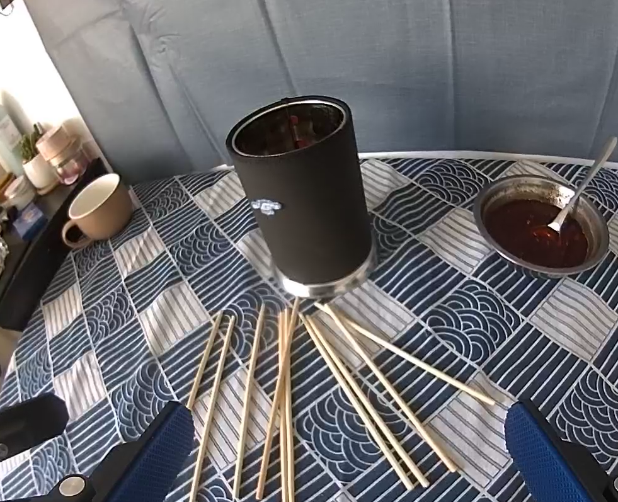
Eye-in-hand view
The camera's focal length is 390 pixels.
* **the grey padded headboard at (x=407, y=15) depth from viewpoint:** 14.2 inches
* **viewer distance to the spoon at (x=540, y=230):** 14.0 inches
* **camera proximity the point at (x=486, y=198) vs the holder at (x=303, y=211):** The holder at (x=303, y=211)
